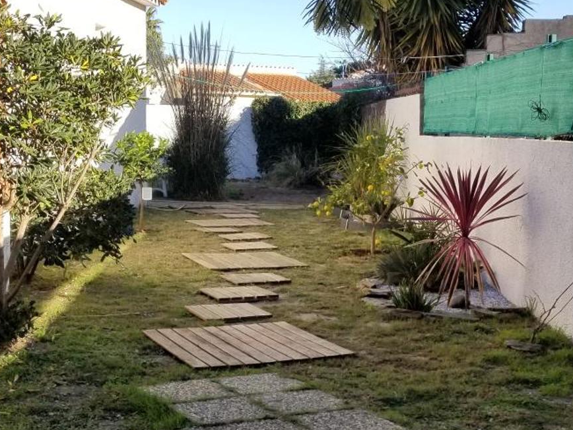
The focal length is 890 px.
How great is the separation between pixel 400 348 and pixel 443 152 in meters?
4.63

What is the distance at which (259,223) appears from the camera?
12.8 meters

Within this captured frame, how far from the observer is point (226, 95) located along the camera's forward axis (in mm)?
15429

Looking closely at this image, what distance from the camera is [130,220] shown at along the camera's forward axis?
27.6 ft

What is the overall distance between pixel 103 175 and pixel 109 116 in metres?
1.01

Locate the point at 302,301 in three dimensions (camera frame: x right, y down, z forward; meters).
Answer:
(0.13, 0.75, 7.62)

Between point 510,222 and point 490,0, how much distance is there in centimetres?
920

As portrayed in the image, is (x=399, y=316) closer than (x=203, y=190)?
Yes

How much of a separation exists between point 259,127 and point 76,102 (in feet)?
48.6

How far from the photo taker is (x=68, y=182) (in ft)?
19.8

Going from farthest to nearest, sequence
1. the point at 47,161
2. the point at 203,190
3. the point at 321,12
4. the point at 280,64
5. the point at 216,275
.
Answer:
1. the point at 280,64
2. the point at 203,190
3. the point at 216,275
4. the point at 47,161
5. the point at 321,12

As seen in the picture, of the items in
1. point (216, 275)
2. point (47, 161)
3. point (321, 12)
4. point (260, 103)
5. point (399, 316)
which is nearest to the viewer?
point (321, 12)

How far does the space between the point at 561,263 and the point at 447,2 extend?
31.8ft

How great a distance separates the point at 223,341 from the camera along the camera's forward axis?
19.7ft

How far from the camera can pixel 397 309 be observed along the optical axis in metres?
7.04

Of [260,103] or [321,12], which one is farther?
[260,103]

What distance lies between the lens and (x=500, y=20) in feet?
52.0

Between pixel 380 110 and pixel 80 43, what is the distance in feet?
33.8

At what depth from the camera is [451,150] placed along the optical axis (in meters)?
9.76

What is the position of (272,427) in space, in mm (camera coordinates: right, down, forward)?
(-70, 1024, 4247)

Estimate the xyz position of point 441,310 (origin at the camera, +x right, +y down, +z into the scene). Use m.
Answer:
(1.22, 0.75, 7.03)

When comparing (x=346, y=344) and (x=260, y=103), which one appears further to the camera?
(x=260, y=103)

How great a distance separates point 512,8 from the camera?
15.8 meters
